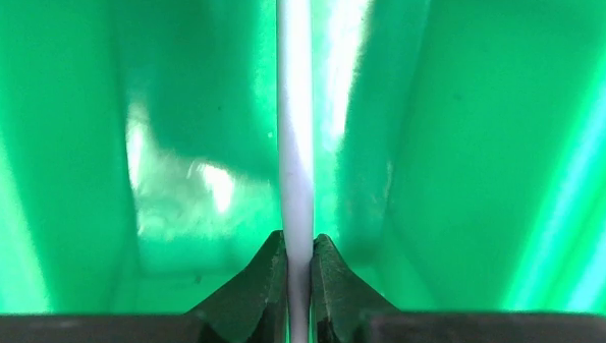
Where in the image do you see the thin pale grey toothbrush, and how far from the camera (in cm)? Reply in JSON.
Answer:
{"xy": [293, 91], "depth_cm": 10.3}

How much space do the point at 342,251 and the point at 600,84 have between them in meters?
0.123

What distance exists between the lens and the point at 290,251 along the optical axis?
0.117 meters

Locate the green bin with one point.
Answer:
(511, 144)

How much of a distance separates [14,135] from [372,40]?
0.107m

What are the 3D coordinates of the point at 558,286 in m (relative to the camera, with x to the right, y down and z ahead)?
(0.064, 0.029, 0.107)

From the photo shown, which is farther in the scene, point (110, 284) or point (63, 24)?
point (110, 284)

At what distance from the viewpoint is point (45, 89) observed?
0.095 meters

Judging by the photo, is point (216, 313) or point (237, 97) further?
point (237, 97)

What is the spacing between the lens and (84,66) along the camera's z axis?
114 mm

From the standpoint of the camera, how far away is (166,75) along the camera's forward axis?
0.144 meters

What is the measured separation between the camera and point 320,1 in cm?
13.9

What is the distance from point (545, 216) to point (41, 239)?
114 millimetres

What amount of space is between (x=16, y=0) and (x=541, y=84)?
0.108m

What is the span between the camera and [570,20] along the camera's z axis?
0.090 meters

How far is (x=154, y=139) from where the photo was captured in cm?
15.3

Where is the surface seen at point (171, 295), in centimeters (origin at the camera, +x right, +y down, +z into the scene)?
(-5.3, 5.0, 17.5)

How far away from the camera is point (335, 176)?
171 millimetres

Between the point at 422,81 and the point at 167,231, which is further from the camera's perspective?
the point at 167,231
